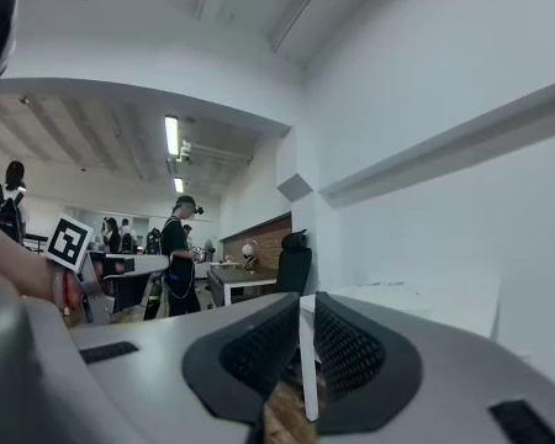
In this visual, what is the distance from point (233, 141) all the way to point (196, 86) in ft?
7.829

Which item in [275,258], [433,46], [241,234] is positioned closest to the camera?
[433,46]

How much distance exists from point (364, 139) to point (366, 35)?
97.2 cm

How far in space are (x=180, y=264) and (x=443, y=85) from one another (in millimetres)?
2346

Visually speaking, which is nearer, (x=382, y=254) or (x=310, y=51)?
(x=382, y=254)

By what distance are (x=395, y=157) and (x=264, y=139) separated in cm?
263.5

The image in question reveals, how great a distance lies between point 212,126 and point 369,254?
3.395 meters

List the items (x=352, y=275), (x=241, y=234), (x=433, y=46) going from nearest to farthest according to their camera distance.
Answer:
(x=433, y=46), (x=352, y=275), (x=241, y=234)

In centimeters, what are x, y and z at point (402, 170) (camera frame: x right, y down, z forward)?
(75.3, -30.4, 93.9)

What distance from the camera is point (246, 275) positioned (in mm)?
2151

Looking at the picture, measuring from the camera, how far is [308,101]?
5.524 feet

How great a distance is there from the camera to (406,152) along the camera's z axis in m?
0.794

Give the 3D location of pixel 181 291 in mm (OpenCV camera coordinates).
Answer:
(-915, 663, 1695)

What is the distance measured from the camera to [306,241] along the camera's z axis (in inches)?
62.17

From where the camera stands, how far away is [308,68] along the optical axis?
1.738 meters

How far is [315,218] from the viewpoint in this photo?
1.481 m

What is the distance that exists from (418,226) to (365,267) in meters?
0.486

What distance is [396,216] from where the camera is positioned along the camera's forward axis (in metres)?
0.990

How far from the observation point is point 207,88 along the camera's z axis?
4.431 ft

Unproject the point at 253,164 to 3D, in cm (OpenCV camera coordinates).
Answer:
(-48.6, -110.5, 353.8)

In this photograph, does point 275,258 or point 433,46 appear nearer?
point 433,46

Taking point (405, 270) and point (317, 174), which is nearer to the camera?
point (405, 270)

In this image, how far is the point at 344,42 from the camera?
1.185 meters
